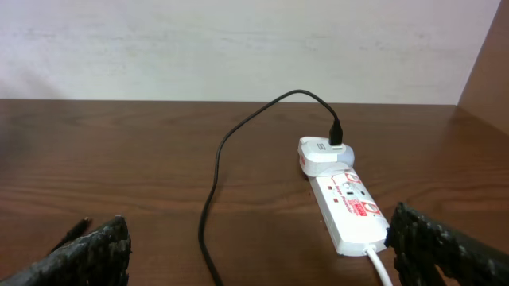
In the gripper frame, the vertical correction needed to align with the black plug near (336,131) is 0.057 metres down.
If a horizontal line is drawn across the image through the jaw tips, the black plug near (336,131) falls above it.
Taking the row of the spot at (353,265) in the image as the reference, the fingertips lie above it.
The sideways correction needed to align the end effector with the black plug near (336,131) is 0.110 metres to the right.
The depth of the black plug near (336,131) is 0.339 metres.
